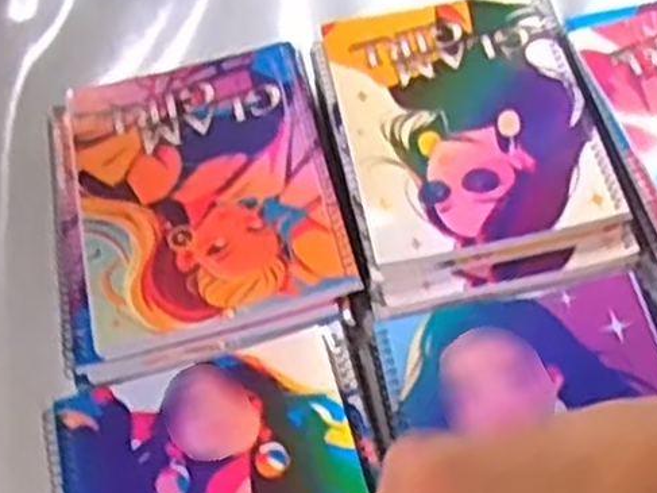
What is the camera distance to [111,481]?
0.498 metres

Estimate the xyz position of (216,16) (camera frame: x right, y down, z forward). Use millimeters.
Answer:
(-76, -158, 712)

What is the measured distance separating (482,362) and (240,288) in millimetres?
141

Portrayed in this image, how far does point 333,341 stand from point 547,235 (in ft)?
0.444

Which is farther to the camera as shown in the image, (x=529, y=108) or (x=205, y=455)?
(x=529, y=108)

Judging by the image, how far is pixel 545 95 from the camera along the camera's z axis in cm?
60.1

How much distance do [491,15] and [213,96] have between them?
18.7 centimetres

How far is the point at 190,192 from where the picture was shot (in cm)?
59.2

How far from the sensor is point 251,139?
611 mm

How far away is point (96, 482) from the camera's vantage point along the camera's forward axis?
1.635 feet

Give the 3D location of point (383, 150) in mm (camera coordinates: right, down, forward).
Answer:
(34, -57, 591)

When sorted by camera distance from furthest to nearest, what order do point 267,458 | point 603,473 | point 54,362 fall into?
point 54,362
point 267,458
point 603,473

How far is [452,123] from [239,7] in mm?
200

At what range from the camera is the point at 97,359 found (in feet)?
1.776

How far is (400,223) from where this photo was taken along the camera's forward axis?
557 millimetres

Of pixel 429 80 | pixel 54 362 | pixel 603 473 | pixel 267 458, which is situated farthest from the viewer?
pixel 429 80

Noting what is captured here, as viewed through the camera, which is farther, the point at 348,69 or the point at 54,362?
the point at 348,69

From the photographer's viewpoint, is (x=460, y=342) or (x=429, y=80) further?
(x=429, y=80)

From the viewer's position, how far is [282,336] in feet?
1.756

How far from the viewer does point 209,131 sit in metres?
0.620

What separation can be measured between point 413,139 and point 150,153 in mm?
159

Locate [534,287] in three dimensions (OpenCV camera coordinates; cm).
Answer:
(11.6, 2.2, 54.0)

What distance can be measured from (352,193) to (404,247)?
54 mm
